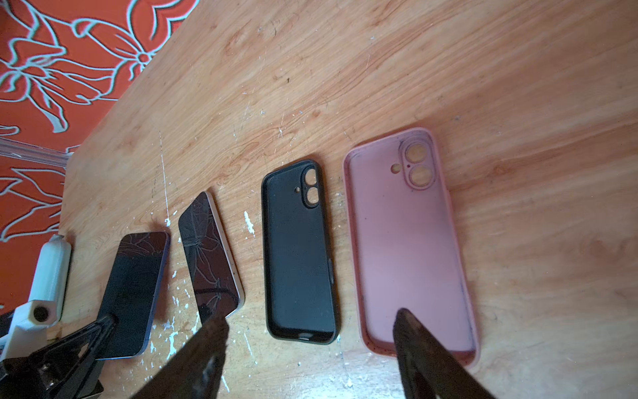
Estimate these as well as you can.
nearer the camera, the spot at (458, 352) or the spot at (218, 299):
The spot at (458, 352)
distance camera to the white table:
No white table in view
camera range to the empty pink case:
167 mm
